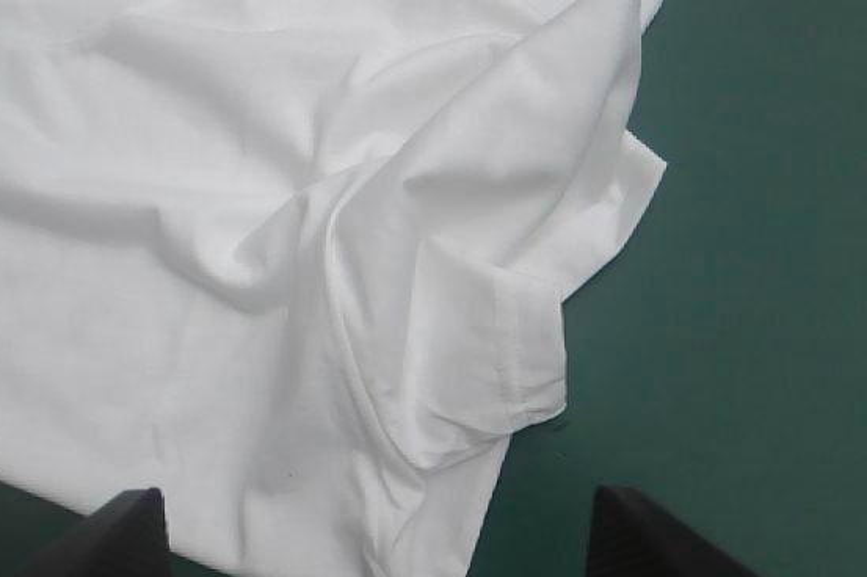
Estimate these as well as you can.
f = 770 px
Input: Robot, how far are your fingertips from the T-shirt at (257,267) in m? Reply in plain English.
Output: About 0.205 m.
